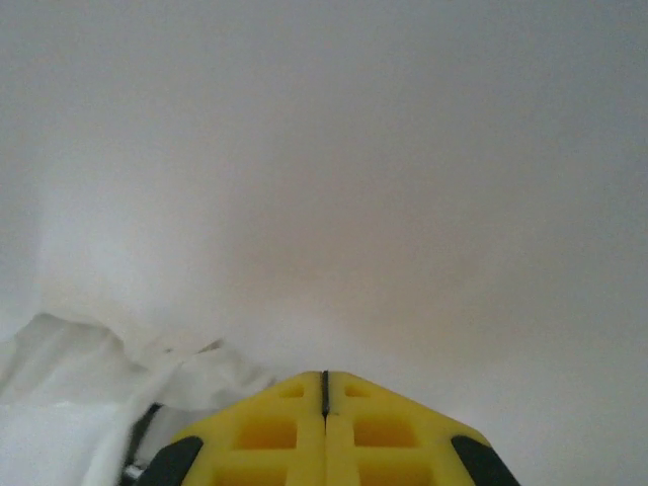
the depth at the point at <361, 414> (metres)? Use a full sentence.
From the viewpoint of this photo, the point at <361, 414> is 0.071m away.
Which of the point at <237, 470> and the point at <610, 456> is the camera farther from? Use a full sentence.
Of the two, the point at <237, 470> and the point at <610, 456>, the farther is the point at <610, 456>.
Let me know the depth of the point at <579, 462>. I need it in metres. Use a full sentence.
Looking through the camera, the point at <579, 462> is about 0.223m away.
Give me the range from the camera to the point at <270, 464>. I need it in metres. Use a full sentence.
The distance from the camera to the point at <270, 464> comes out to 0.059m.
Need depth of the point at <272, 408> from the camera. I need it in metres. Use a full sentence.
The estimated depth of the point at <272, 408> from the camera is 0.073m.
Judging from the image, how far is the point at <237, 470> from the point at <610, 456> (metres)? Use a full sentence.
A straight line from the point at <237, 470> to the point at <610, 456> would be 0.254m long.
